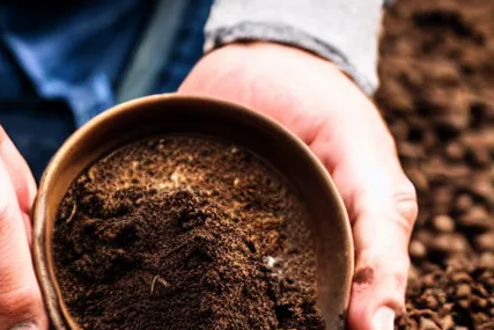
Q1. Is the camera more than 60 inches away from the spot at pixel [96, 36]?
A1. No

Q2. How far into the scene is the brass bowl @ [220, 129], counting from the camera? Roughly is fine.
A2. The distance between the lens and the brass bowl @ [220, 129] is 22 inches.

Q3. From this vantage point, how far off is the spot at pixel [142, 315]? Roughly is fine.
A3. From the viewpoint of this photo, the spot at pixel [142, 315] is 20 inches away.

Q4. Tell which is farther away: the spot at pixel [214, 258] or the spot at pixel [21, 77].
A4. Comparing the spot at pixel [214, 258] with the spot at pixel [21, 77], the object at greater depth is the spot at pixel [21, 77].

